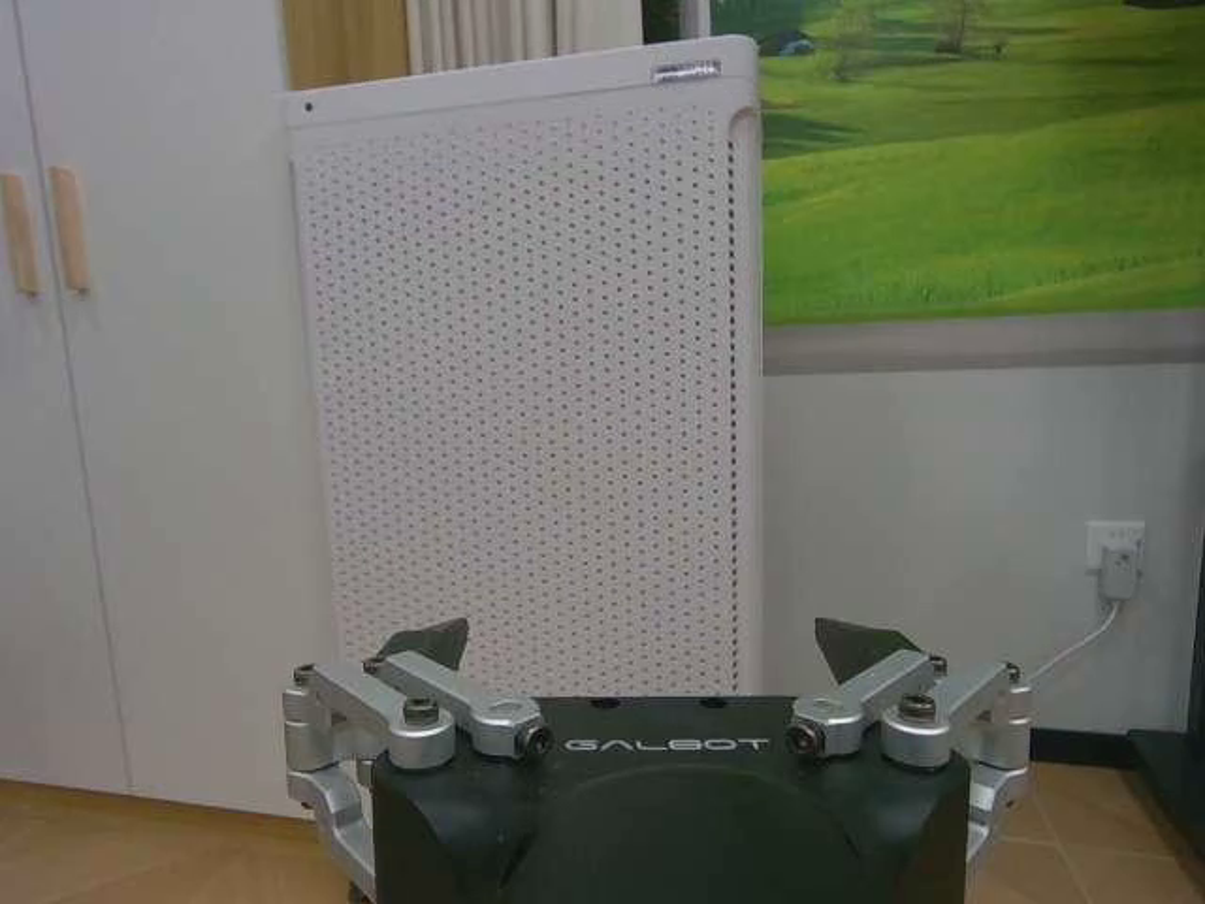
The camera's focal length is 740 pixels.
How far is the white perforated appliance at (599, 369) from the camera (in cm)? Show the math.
Real span ≈ 53.6 cm
Edges: (314, 381), (758, 363)
Apparent span = √((758 - 314)² + (381 - 363)²) = 444 px
Depth = focal length × real span / apparent span = 740 × 53.6 / 444 = 89.3 cm
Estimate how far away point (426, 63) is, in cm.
119.0
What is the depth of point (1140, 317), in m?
1.152
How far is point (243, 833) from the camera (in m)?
1.188
